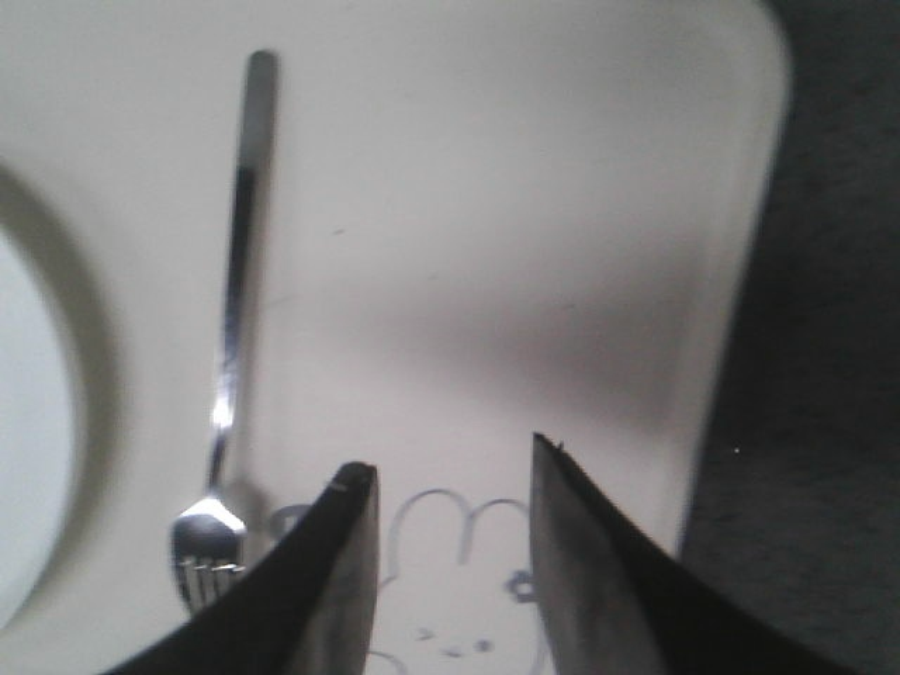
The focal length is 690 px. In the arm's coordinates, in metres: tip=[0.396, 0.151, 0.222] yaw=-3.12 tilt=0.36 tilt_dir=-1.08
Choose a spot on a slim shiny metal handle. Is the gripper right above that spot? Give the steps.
Slim shiny metal handle: at (258, 123)
Where the gripper would land: (516, 410)
Error right in the picture ≈ -0.078 m
Error up in the picture ≈ 0.093 m
Picture right, in the arm's axes = (cos(yaw), sin(yaw)) = (cos(-3.12), sin(-3.12)) = (-1.000, -0.022)
Picture up, in the arm's axes = (-sin(yaw), cos(yaw)) = (0.022, -1.000)
Move = error right * picture right + error up * picture up = -0.078 * (-1.000, -0.022) + 0.093 * (0.022, -1.000) = (0.080, -0.091) m
Goal = tip + move = (0.396, 0.151) + (0.080, -0.091) = (0.476, 0.060) m
Length of the move = sqrt(0.080^2 + (-0.091)^2) = 0.121 m
Lined up (within 0.02 m)? 0.121 >= 0.02, so no
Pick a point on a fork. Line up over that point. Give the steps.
Fork: at (207, 533)
Where the gripper would land: (516, 410)
Error right in the picture ≈ -0.096 m
Error up in the picture ≈ -0.035 m
Picture right, in the arm's axes = (cos(yaw), sin(yaw)) = (cos(-3.12), sin(-3.12)) = (-1.000, -0.022)
Picture up, in the arm's axes = (-sin(yaw), cos(yaw)) = (0.022, -1.000)
Move = error right * picture right + error up * picture up = -0.096 * (-1.000, -0.022) + (-0.035) * (0.022, -1.000) = (0.095, 0.037) m
Goal = tip + move = (0.396, 0.151) + (0.095, 0.037) = (0.491, 0.188) m
Length of the move = sqrt(0.095^2 + 0.037^2) = 0.102 m
Lined up before moving (within 0.02 m)? 0.102 >= 0.02, so no
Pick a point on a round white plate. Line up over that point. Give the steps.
Round white plate: at (38, 449)
Where the gripper would land: (516, 410)
Error right in the picture ≈ -0.155 m
Error up in the picture ≈ -0.010 m
Picture right, in the arm's axes = (cos(yaw), sin(yaw)) = (cos(-3.12), sin(-3.12)) = (-1.000, -0.022)
Picture up, in the arm's axes = (-sin(yaw), cos(yaw)) = (0.022, -1.000)
Move = error right * picture right + error up * picture up = -0.155 * (-1.000, -0.022) + (-0.010) * (0.022, -1.000) = (0.155, 0.013) m
Goal = tip + move = (0.396, 0.151) + (0.155, 0.013) = (0.551, 0.164) m
Length of the move = sqrt(0.155^2 + 0.013^2) = 0.156 m
Lined up before moving (within 0.02 m)? 0.156 >= 0.02, so no
